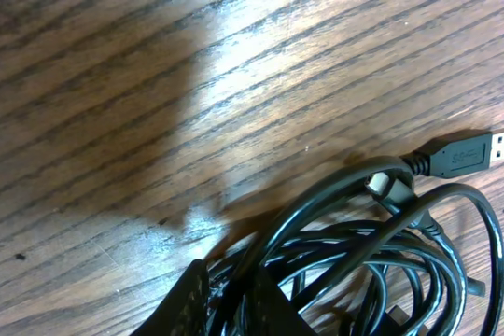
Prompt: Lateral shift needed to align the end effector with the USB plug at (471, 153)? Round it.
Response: Right by 10 centimeters.

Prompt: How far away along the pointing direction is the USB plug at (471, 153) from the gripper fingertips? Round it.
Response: 4 centimeters.

